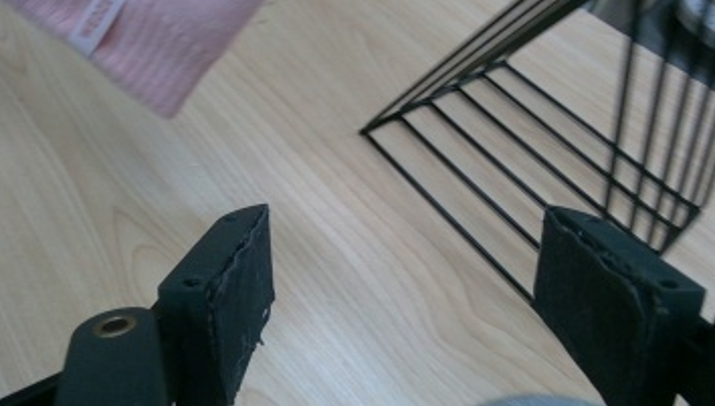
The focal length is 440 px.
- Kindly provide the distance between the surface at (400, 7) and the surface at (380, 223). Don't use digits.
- Nine inches.
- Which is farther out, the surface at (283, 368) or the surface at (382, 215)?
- The surface at (382, 215).
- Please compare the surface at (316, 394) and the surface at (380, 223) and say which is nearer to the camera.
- The surface at (316, 394).
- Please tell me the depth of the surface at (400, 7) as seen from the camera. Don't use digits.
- Sixteen inches.
